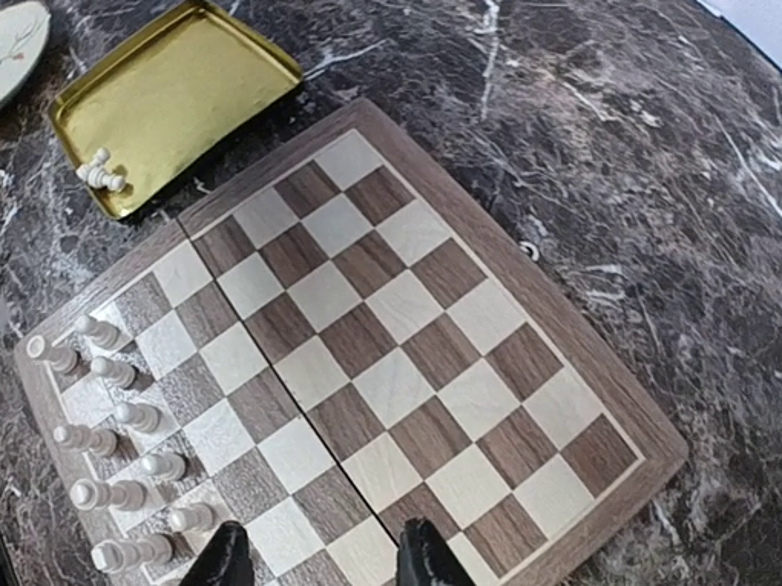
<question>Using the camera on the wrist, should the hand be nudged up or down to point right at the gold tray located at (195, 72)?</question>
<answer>Up</answer>
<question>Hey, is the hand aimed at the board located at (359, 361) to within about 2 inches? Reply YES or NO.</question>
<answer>NO</answer>
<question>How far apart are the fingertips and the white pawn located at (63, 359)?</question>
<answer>9.5 inches</answer>
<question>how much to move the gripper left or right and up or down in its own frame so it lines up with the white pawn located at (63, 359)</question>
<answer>Left: 6.0 inches, then down: 3.0 inches</answer>
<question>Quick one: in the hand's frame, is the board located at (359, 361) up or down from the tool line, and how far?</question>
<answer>Down: 2.5 inches</answer>
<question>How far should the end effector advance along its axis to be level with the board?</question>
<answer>6.1 inches</answer>
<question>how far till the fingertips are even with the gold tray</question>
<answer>14.4 inches</answer>
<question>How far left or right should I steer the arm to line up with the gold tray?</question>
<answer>Left: 4.1 inches</answer>
